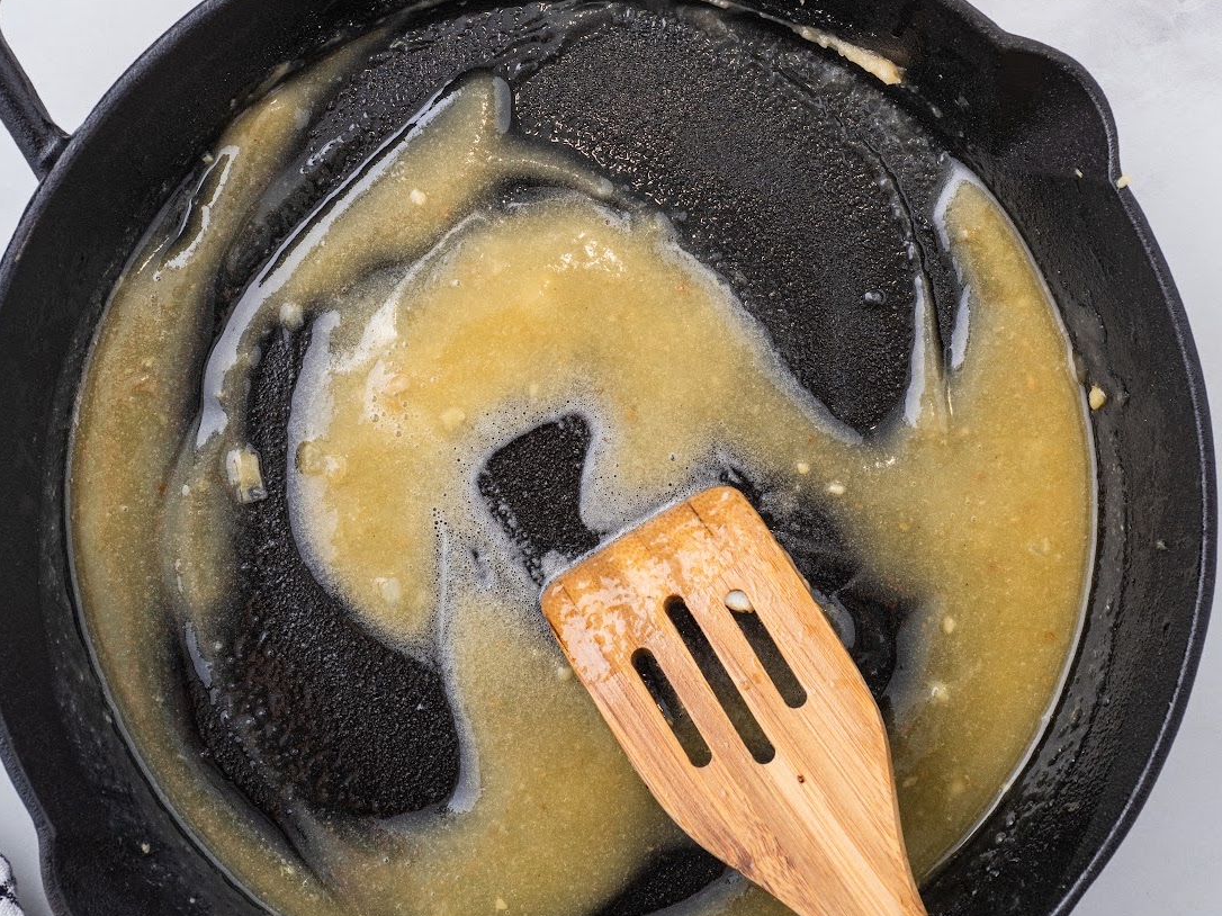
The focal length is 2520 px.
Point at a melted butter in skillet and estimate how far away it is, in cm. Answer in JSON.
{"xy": [466, 600], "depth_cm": 62.7}
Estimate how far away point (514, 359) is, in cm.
62.8
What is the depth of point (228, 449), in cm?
63.8
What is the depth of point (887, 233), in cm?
63.9
